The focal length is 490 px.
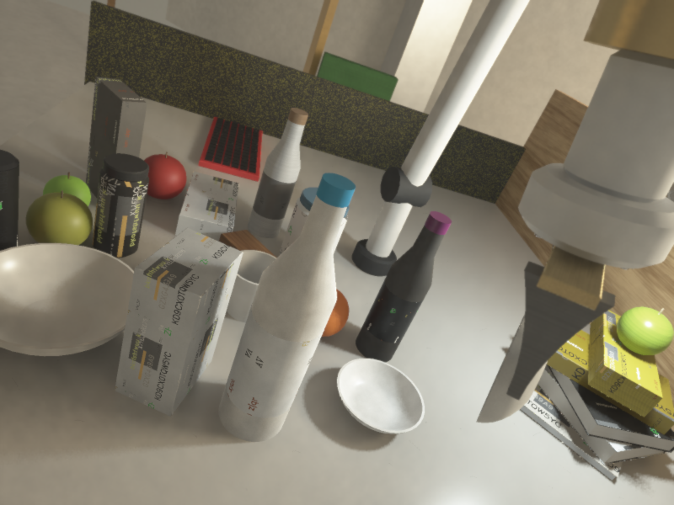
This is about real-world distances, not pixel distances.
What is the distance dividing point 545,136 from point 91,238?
1.170m

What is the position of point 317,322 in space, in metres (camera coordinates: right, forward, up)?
(-0.018, 0.457, -0.065)

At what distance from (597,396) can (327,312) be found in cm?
48.4

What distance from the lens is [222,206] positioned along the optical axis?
85.3cm

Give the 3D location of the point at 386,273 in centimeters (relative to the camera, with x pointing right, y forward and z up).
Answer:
(9.2, 91.3, -3.8)

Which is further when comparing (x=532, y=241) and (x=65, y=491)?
(x=532, y=241)

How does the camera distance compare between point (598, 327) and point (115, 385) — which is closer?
point (115, 385)

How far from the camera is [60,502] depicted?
1.375 ft

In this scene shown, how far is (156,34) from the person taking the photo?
3.904ft

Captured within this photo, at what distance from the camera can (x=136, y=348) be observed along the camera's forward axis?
19.30 inches

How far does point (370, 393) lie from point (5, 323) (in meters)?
0.437

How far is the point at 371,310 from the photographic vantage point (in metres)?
0.695

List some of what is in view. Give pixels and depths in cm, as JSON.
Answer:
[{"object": "box", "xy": [621, 368], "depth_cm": 66.3}, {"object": "keyboard", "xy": [232, 149], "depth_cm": 113.9}, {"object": "bottle", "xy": [286, 321], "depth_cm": 44.6}]

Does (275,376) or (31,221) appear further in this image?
(31,221)

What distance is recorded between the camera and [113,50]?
1.202 meters

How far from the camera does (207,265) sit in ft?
1.588

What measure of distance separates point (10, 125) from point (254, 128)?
5.411 feet

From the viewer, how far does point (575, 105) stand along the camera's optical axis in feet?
4.159
